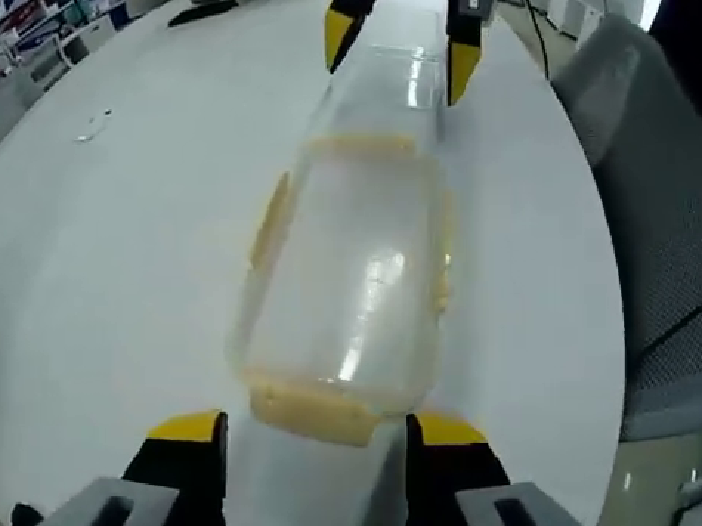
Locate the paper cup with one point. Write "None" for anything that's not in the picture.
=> None
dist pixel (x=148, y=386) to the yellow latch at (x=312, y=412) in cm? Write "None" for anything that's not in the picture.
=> 10.0 cm.
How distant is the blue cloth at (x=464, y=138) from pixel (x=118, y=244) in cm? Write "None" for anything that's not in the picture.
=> None
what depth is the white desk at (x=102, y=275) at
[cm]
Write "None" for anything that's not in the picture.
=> 18.1 cm.
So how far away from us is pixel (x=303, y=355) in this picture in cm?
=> 15.8 cm.
